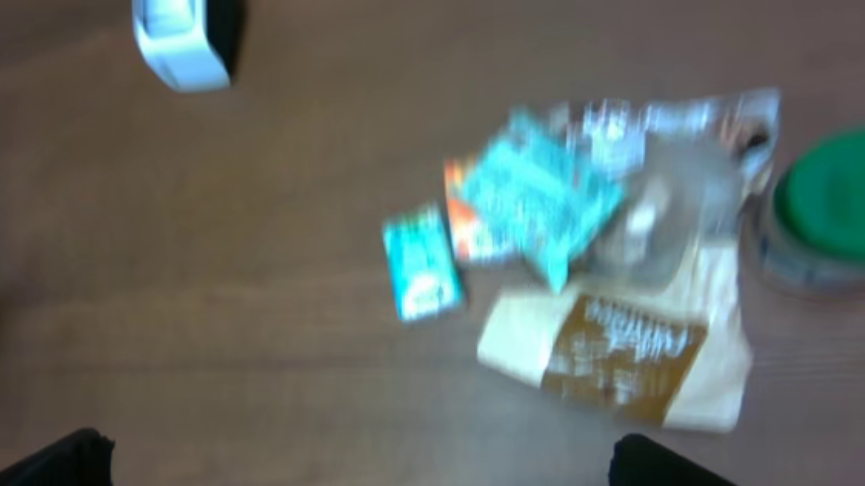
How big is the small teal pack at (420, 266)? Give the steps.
Actual size ≈ 7.9 cm
Edge pixels: (407, 216), (433, 314)
Apparent size = sqrt((433 - 407)^2 + (314 - 216)^2) = 101 px
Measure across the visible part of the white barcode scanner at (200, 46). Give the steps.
Actual size ≈ 10.0 cm
Edge pixels: (139, 46), (237, 46)
Apparent size = 237 - 139 = 98 px
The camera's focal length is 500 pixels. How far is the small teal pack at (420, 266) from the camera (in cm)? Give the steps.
Distance from the camera = focal length * actual size / apparent size = 500 * 7.9 / 101 = 39.1 cm
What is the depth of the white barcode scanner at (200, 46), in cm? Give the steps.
Distance from the camera = focal length * actual size / apparent size = 500 * 10.0 / 98 = 51.0 cm
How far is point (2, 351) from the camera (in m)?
0.59
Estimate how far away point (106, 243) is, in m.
0.56
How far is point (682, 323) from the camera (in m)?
0.27
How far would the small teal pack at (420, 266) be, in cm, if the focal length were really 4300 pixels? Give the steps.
Distance from the camera = focal length * actual size / apparent size = 4300 * 7.9 / 101 = 336.3 cm
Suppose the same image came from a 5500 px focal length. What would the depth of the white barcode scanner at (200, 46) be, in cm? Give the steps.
Distance from the camera = focal length * actual size / apparent size = 5500 * 10.0 / 98 = 561.2 cm
